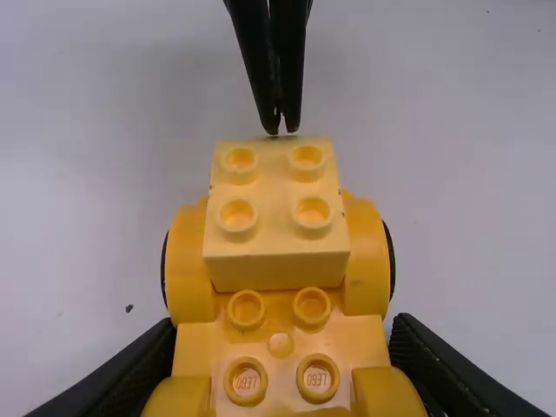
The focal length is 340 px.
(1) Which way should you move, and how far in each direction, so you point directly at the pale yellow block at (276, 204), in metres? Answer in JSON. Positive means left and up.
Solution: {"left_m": 0.003, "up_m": 0.038}
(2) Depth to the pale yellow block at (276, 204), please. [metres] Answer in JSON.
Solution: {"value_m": 0.082}
